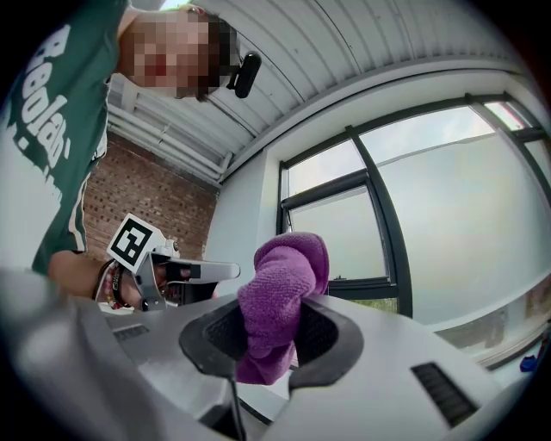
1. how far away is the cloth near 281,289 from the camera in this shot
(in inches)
It's 2.9 inches away.
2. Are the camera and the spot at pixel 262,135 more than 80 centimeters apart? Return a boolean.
True
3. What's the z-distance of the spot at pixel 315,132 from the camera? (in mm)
About 1249 millimeters.
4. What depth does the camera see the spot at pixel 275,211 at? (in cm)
132.8 centimeters.
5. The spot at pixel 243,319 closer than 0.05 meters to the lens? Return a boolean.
False
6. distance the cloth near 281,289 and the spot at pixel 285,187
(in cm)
Estimated: 152.8 centimeters.
